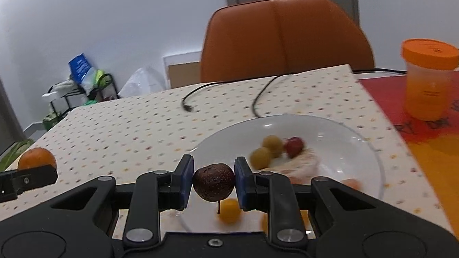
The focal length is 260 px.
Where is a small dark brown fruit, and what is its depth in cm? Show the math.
Position in the image: (212, 181)
Endpoints: (208, 165), (220, 200)
Size in the image = √((220 - 208)² + (200 - 165)²) = 37 px
Real size ≈ 1.8 cm
Depth = focal length · real size / size in the image = 260 · 1.8 / 37 = 12.6 cm
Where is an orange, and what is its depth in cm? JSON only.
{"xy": [35, 157], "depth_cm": 19.6}
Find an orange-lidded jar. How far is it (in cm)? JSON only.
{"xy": [432, 61], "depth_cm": 25.2}
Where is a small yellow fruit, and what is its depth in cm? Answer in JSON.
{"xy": [230, 210], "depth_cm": 22.3}
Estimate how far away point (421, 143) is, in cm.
26.1
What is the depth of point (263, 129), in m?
0.320
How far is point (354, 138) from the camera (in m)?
0.253
